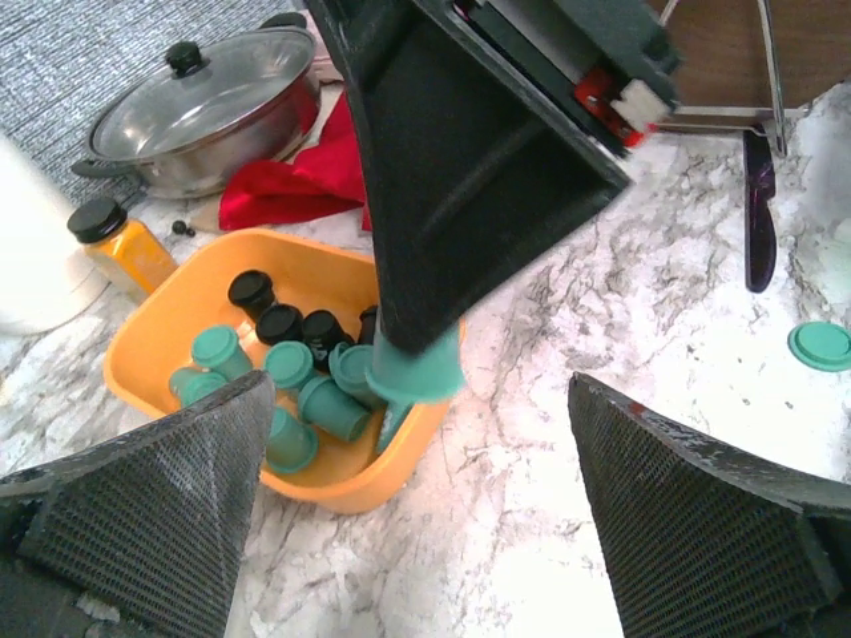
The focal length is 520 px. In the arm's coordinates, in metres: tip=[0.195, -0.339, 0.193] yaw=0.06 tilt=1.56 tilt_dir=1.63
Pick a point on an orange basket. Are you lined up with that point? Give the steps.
Orange basket: pixel (314, 275)
Going straight down, the gripper lands at: (482, 560)
Gap right in the image ≈ -0.115 m
Gap up in the image ≈ 0.212 m
Image right, in the arm's axes = (cos(yaw), sin(yaw)) = (cos(0.06), sin(0.06)) = (0.998, 0.060)
Image up, in the arm's axes = (-sin(yaw), cos(yaw)) = (-0.060, 0.998)
Move = gap right × image right + gap up × image up = -0.115 × (0.998, 0.060) + 0.212 × (-0.060, 0.998) = (-0.127, 0.205) m
Target = tip + move = (0.195, -0.339) + (-0.127, 0.205) = (0.068, -0.134) m
Length of the move = √((-0.127)² + 0.205²) = 0.241 m
Lined up (within 0.02 m)? 0.241 ≥ 0.02, so no
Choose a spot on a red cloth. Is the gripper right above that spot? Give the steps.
Red cloth: pixel (314, 186)
Going straight down, the gripper lands at: (482, 560)
Gap right in the image ≈ -0.133 m
Gap up in the image ≈ 0.339 m
Image right, in the arm's axes = (cos(yaw), sin(yaw)) = (cos(0.06), sin(0.06)) = (0.998, 0.060)
Image up, in the arm's axes = (-sin(yaw), cos(yaw)) = (-0.060, 0.998)
Move = gap right × image right + gap up × image up = -0.133 × (0.998, 0.060) + 0.339 × (-0.060, 0.998) = (-0.153, 0.330) m
Target = tip + move = (0.195, -0.339) + (-0.153, 0.330) = (0.042, -0.009) m
Length of the move = √((-0.153)² + 0.330²) = 0.364 m
Lined up (within 0.02 m)? 0.364 ≥ 0.02, so no
